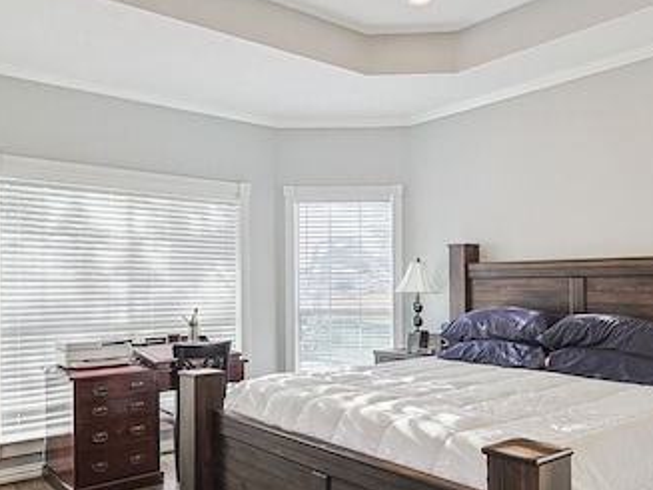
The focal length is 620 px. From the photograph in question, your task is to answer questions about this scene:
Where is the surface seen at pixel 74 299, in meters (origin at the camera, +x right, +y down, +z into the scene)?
(-1.81, 0.40, 4.57)

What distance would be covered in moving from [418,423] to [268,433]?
85 centimetres

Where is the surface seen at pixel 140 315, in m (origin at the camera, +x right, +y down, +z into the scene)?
(-1.43, 0.55, 4.87)

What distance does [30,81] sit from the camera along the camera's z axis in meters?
4.46

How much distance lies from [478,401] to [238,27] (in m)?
2.57

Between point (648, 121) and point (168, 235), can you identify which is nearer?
point (648, 121)

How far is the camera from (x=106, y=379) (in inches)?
156

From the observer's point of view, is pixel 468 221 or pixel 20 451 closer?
pixel 20 451

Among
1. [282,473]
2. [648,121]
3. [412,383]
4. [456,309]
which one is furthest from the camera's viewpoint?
[456,309]

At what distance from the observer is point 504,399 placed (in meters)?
2.82

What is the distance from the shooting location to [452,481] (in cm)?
203

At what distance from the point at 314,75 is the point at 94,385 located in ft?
8.28

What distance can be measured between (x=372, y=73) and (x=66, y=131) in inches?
87.8

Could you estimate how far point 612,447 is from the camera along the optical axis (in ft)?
6.84

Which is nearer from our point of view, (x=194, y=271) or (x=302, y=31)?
(x=302, y=31)

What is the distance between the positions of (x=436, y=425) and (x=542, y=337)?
1837 millimetres

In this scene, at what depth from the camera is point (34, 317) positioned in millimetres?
4407

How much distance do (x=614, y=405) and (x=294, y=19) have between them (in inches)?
117

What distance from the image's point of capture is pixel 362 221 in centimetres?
560

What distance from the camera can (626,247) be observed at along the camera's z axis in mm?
3977

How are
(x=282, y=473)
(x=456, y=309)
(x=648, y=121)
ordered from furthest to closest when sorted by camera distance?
(x=456, y=309) > (x=648, y=121) > (x=282, y=473)

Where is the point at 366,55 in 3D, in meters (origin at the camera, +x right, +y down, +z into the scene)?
(0.29, -1.32, 4.41)

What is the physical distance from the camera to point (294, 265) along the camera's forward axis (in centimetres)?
560
